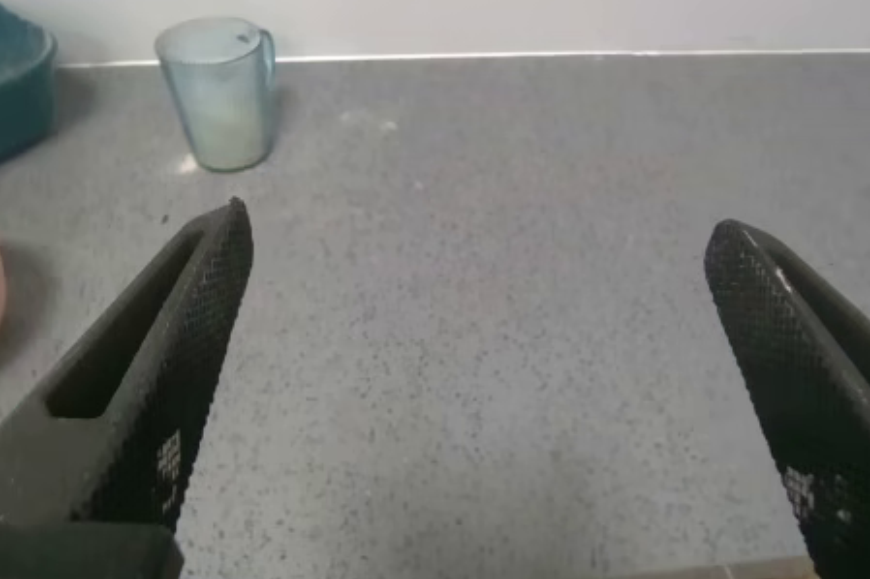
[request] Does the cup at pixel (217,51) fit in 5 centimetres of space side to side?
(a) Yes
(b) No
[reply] (b)
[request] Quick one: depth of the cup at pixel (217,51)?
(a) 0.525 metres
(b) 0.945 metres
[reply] (a)
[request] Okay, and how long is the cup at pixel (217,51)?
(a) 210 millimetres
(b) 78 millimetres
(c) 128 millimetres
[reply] (c)
